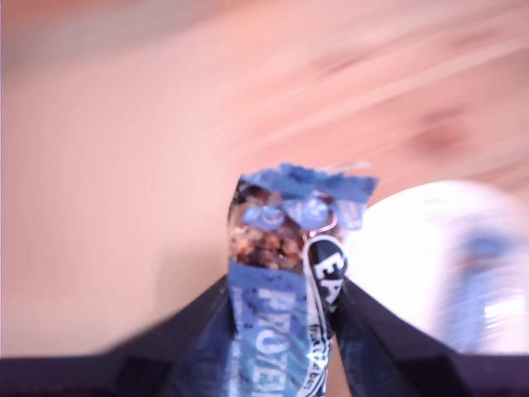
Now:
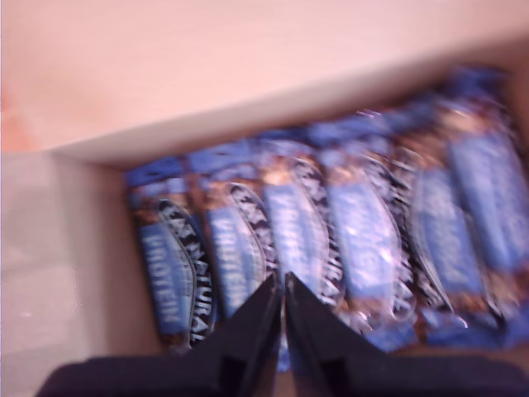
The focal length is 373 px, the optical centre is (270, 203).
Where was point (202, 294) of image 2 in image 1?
out of view
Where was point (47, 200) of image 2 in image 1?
out of view
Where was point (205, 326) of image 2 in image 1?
out of view
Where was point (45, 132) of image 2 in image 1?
out of view
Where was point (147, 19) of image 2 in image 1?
out of view
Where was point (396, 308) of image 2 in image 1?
out of view
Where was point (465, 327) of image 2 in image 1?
out of view
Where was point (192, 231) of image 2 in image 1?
out of view
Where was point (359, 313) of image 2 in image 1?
out of view
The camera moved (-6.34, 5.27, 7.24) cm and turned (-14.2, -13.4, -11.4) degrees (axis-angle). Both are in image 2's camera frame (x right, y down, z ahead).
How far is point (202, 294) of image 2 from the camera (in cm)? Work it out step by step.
Same point in image 1: out of view, so can't triangulate
Depth ~ 22.8 cm
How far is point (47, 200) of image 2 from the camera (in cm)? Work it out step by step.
Same point in image 1: out of view, so can't triangulate
Depth ~ 18.0 cm
